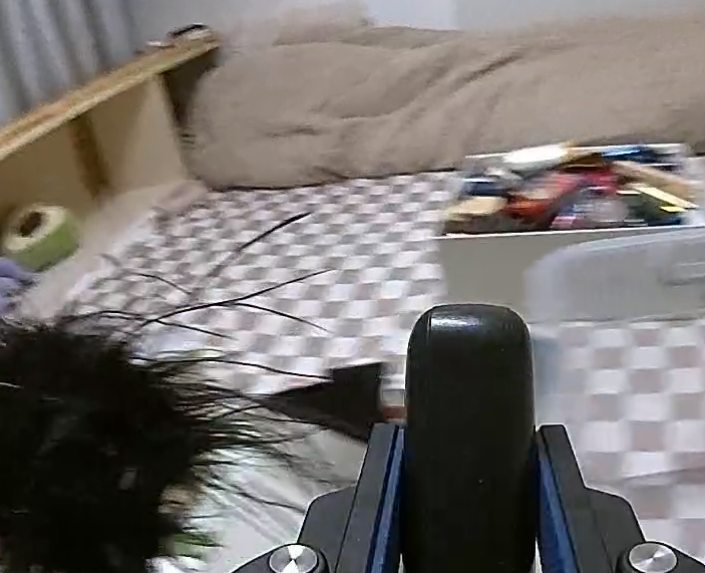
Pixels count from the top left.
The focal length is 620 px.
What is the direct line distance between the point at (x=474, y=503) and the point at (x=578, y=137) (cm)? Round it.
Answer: 99 cm
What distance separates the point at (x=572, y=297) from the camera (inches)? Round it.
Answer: 15 in
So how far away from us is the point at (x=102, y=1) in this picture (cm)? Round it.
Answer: 141 cm
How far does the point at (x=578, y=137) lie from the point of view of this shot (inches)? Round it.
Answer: 39 in
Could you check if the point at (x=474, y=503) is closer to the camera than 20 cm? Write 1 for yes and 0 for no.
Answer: 1
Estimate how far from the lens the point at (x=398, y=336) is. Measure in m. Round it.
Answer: 0.72 m
